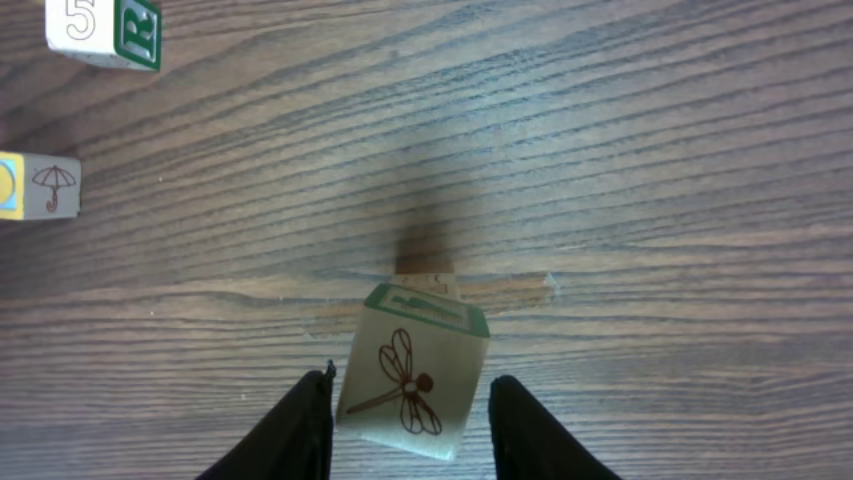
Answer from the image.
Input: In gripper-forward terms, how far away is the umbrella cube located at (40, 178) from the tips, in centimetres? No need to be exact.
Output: 12 cm
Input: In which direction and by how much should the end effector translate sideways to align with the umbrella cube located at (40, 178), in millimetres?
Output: 178 mm to the left
